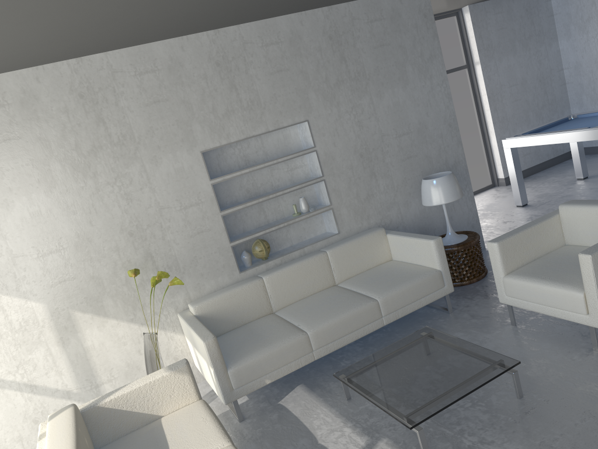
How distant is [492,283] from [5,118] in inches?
148

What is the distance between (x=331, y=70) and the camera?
14.0 feet

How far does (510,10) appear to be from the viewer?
716cm

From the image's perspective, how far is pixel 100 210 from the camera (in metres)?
3.61

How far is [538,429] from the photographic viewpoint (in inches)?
96.5

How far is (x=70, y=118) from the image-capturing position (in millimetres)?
3497

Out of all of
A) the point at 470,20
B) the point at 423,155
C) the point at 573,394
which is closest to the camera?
the point at 573,394

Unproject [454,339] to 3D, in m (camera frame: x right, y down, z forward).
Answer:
(0.93, 0.69, 3.12)

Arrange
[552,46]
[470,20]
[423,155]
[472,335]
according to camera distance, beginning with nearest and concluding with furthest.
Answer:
[472,335], [423,155], [470,20], [552,46]

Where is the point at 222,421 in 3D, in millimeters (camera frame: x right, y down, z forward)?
(-491, 1269, 3333)

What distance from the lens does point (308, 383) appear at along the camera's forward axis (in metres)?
3.50

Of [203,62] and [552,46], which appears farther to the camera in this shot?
[552,46]

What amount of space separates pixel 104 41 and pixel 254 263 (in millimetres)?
1950

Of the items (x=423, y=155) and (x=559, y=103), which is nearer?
(x=423, y=155)

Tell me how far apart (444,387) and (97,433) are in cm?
182

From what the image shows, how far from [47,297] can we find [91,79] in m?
1.51

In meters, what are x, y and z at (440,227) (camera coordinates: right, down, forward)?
(1.32, 0.02, 4.84)

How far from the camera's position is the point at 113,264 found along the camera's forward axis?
144 inches

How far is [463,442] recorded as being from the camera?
2508 mm

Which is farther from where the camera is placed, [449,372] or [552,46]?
[552,46]

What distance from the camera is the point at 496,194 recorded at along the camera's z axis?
276 inches

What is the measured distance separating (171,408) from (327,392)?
3.28 ft

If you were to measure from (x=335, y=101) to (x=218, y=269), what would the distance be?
1684 millimetres
